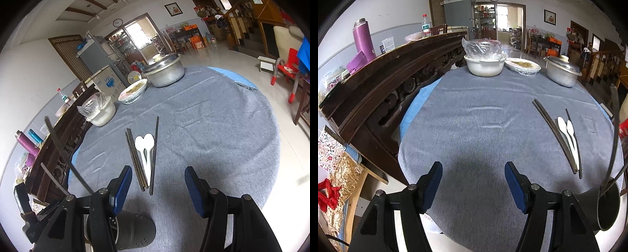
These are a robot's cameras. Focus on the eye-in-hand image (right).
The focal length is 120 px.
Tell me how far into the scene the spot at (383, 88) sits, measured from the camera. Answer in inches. Around 9.5 in
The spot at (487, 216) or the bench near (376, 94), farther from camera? The bench near (376, 94)
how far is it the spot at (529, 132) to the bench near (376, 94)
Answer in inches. Around 15.6 in
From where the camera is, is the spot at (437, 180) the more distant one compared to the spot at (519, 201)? Yes
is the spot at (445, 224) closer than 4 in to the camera No
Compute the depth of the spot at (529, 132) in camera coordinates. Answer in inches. Around 10.2 in
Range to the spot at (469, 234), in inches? Around 5.5 in
